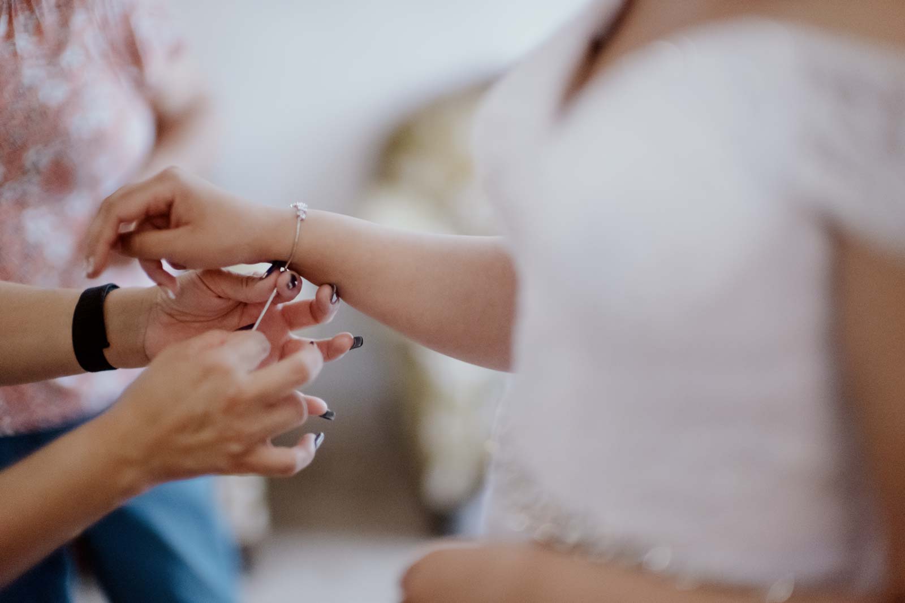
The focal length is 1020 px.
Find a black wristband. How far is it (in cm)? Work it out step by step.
Pixel: (91, 329)
Edge pixels: (90, 372), (93, 286)
Size in pixels = √((93 − 90)² + (372 − 286)²) = 86 px
Real size ≈ 5.6 cm
Distance from the camera = focal length × real size ÷ size in pixels = 1020 × 5.6 ÷ 86 = 66.4 cm
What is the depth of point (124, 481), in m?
0.550
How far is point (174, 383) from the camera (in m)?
0.551
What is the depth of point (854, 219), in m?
0.430
